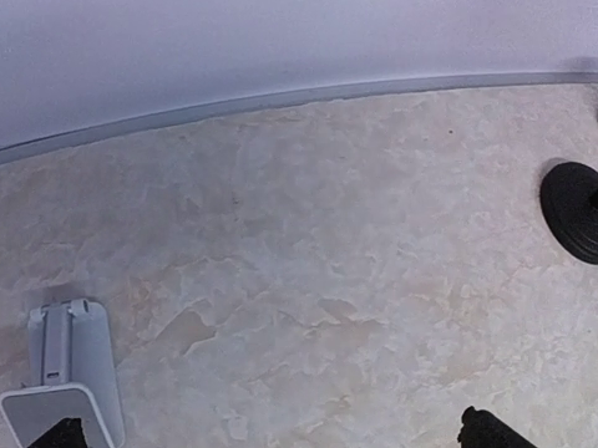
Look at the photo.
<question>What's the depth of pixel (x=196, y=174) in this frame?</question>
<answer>Roughly 36.6 cm from the viewpoint.</answer>
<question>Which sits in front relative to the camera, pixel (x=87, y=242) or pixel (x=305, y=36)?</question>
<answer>Pixel (x=87, y=242) is in front.</answer>
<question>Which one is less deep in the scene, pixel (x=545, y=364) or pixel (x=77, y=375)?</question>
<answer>I'd say pixel (x=77, y=375).</answer>
